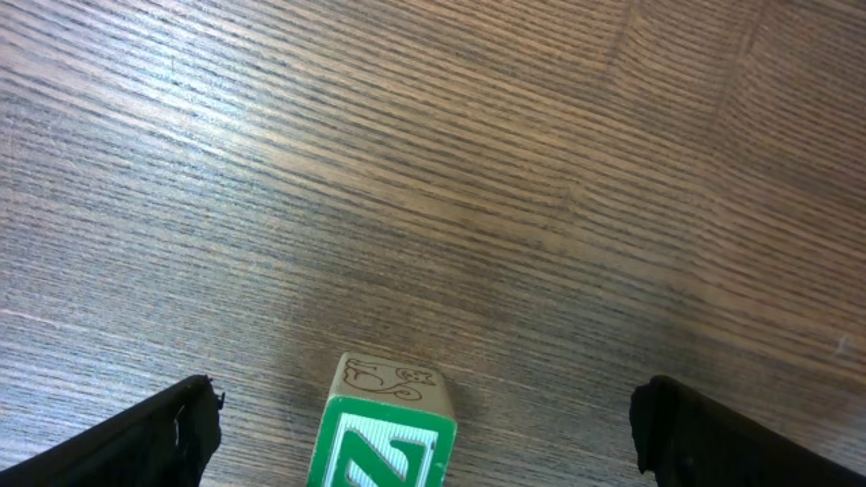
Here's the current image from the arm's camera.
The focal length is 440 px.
how much do we translate the arm in the plane at right angles to the fingers to target the block 0.009 meters left, 0.005 meters down.
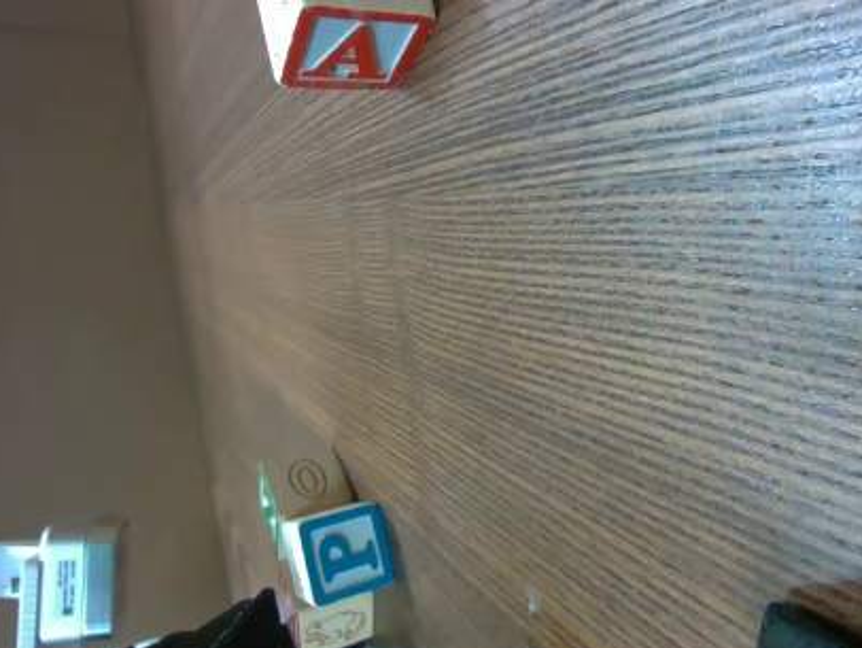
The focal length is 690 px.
how much do we translate the arm in the plane at right angles to the fingers to target the block at (342, 43) 0.039 meters left, 0.076 meters up.
